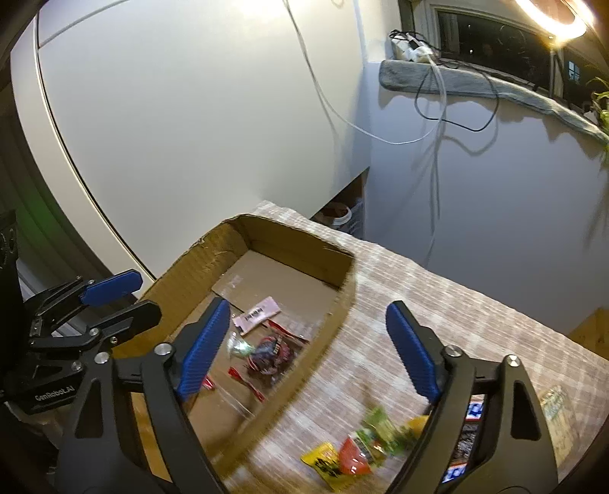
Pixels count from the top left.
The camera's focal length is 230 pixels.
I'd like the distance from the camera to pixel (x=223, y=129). about 0.299m
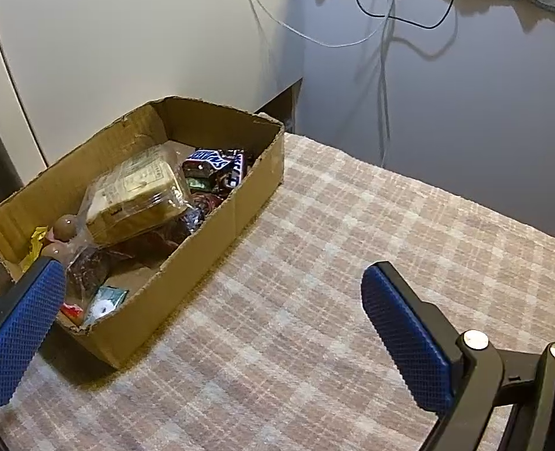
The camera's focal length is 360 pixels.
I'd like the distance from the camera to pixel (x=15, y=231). about 0.266m
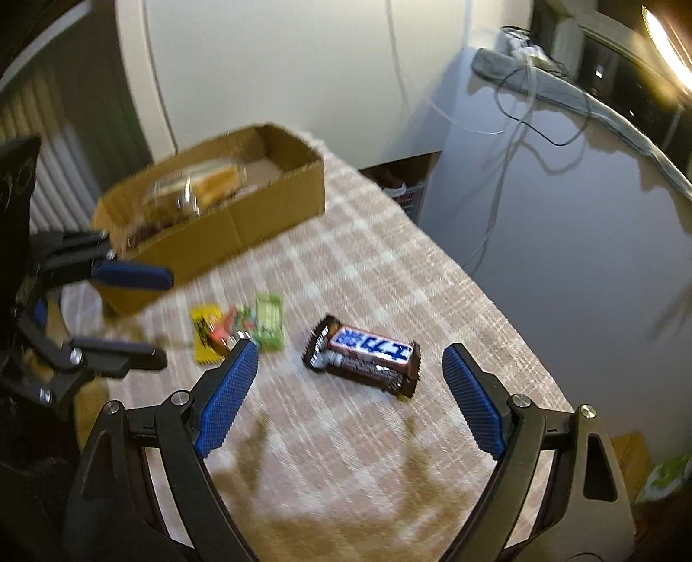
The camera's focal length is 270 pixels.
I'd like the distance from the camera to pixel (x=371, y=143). about 0.535m
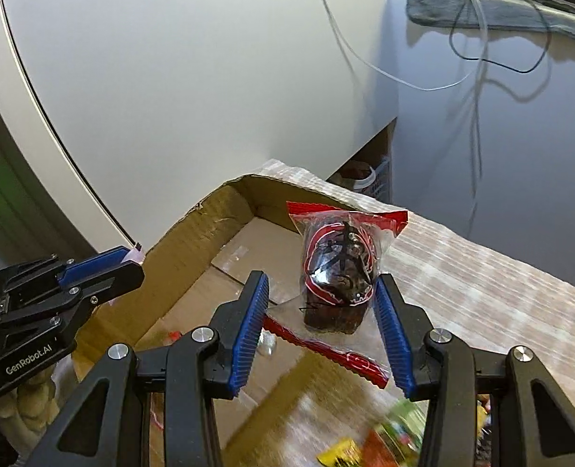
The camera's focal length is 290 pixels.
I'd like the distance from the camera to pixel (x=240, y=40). about 0.302m
